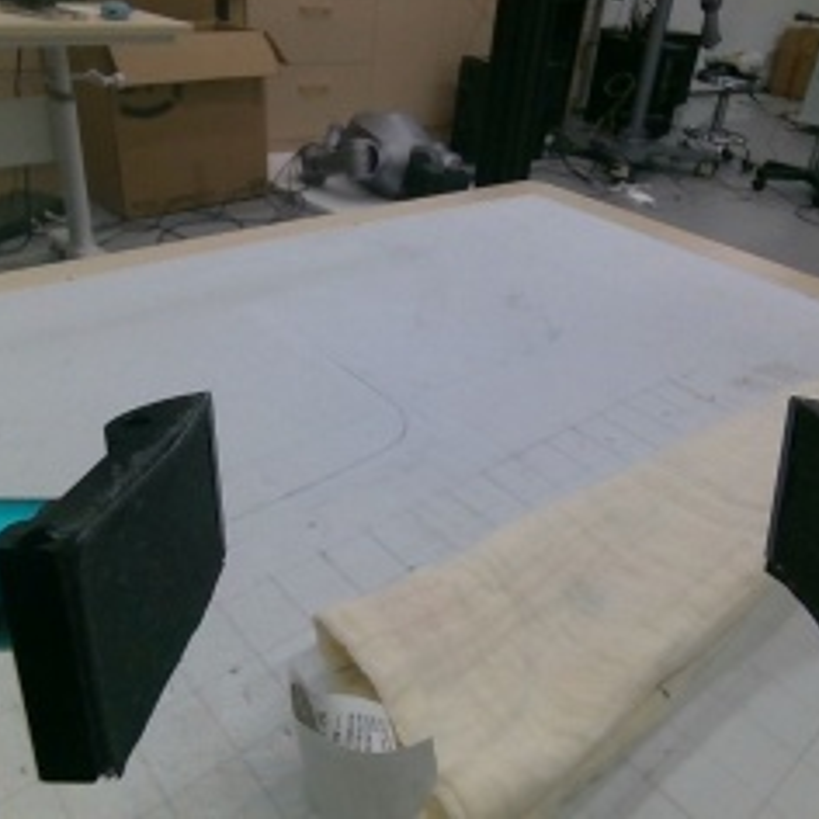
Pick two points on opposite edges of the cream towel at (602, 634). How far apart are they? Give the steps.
Physical size ≈ 7.5 cm
Opposite edges: (543, 508), (647, 727)
Apparent size = √((647 - 543)² + (727 - 508)²) = 242 px
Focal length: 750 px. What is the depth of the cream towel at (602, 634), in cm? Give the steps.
Distance = focal length × physical size / apparent size = 750 × 7.5 / 242 = 23.2 cm
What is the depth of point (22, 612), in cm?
6.5
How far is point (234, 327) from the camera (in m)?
0.39
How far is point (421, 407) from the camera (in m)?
0.34
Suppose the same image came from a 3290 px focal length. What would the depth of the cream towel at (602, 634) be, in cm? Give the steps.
Distance = focal length × physical size / apparent size = 3290 × 7.5 / 242 = 102.0 cm
